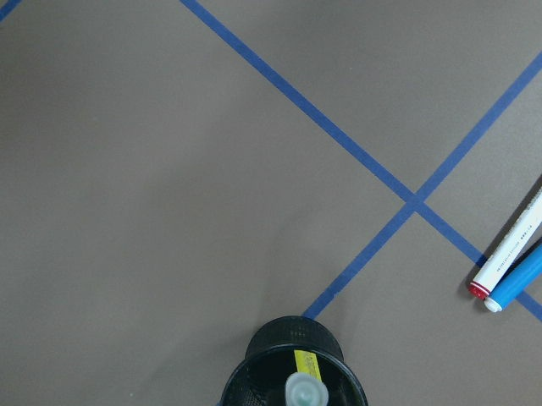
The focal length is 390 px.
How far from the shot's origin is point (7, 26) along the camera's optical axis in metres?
0.371

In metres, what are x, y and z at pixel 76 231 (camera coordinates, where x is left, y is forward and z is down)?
(0.174, 0.349, 0.027)

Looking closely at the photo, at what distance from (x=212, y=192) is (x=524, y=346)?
0.289 meters

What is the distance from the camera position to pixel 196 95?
353 millimetres

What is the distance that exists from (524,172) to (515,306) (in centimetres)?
11.3

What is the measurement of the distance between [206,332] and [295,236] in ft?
0.370

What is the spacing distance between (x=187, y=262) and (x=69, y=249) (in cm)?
10.8

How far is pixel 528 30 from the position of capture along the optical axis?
339 millimetres

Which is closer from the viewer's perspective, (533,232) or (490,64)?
(533,232)

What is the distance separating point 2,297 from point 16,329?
0.031 meters

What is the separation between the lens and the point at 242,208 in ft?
1.119

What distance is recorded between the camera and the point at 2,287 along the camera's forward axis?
349 mm

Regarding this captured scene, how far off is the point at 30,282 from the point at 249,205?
0.207 metres

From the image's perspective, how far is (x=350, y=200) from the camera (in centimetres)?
33.6

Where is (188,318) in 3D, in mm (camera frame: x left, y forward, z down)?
(71, 336, 101)

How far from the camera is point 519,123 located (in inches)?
13.11

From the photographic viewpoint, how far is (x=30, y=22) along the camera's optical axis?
370mm

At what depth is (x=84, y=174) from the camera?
0.353 m

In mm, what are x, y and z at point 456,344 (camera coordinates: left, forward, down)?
(-152, 321, 118)

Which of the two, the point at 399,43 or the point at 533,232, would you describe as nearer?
the point at 533,232

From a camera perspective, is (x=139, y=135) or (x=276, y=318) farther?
(x=139, y=135)
